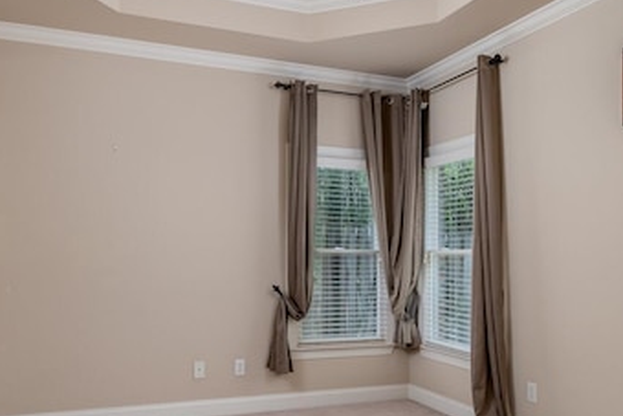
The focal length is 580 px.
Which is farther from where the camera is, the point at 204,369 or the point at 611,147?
the point at 204,369

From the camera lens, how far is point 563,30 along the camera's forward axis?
12.1 ft

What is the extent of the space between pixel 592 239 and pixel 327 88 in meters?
2.49

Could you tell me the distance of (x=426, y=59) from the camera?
4.77 metres

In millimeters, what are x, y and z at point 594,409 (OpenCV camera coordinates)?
(1644, 1178, 3299)

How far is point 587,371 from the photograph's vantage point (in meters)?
3.38

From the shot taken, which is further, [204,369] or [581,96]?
[204,369]

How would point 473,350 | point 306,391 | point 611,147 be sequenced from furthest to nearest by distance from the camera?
point 306,391
point 473,350
point 611,147

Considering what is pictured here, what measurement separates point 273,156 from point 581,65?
2310 millimetres

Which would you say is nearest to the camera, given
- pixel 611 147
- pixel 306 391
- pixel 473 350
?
pixel 611 147

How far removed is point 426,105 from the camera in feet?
16.5

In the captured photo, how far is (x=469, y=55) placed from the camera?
4519 mm

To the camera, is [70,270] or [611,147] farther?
[70,270]

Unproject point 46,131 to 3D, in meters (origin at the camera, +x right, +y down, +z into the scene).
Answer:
(-1.87, -0.53, 4.10)

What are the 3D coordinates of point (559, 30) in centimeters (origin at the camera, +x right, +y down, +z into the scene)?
(153, -108, 373)

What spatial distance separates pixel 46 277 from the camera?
402 centimetres

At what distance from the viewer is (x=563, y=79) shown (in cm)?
368

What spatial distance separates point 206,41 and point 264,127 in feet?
2.66

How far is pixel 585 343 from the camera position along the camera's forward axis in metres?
3.41

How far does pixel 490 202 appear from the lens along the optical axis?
3.99 meters

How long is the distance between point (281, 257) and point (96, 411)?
71.9 inches

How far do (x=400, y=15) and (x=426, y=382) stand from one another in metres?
2.90

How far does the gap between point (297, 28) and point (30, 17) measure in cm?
181
